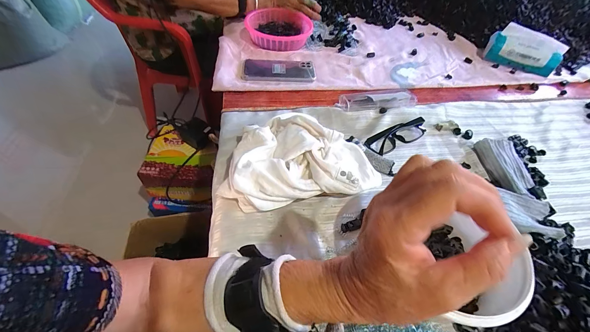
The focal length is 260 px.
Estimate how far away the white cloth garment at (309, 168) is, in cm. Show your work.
Endpoints: (217, 192), (370, 163)
Real size ≈ 24.8 cm
Size in pixels = sqrt((370 - 217)^2 + (192 - 163)^2) = 156 px
Depth = focal length * real size / size in pixels = 260 * 24.8 / 156 = 41.3 cm
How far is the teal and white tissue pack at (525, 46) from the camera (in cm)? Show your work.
Endpoints: (490, 37), (559, 63)
Real size ≈ 19.9 cm
Size in pixels = sqrt((559 - 490)^2 + (63 - 37)^2) = 74 px
Depth = focal length * real size / size in pixels = 260 * 19.9 / 74 = 69.9 cm
